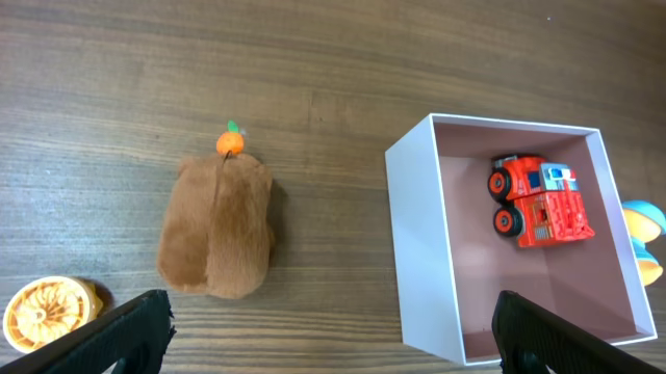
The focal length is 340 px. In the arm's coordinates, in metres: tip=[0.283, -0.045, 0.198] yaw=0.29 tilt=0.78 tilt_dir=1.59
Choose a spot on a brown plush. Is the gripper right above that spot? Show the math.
Brown plush: pixel (215, 239)
Going straight down, the gripper lands at: (268, 293)
Offset right in the picture ~ -0.042 m
Offset up in the picture ~ 0.034 m
Picture right, in the arm's axes = (cos(yaw), sin(yaw)) = (cos(0.29), sin(0.29)) = (0.958, 0.286)
Picture up, in the arm's axes = (-sin(yaw), cos(yaw)) = (-0.286, 0.958)
Move = offset right * picture right + offset up * picture up = -0.042 * (0.958, 0.286) + 0.034 * (-0.286, 0.958) = (-0.050, 0.021) m
Goal = tip + move = (0.283, -0.045) + (-0.050, 0.021) = (0.233, -0.024) m
Length of the move = sqrt((-0.050)**2 + 0.021**2) = 0.054 m
Lined up (within 0.02 m)? 0.054 >= 0.02, so no
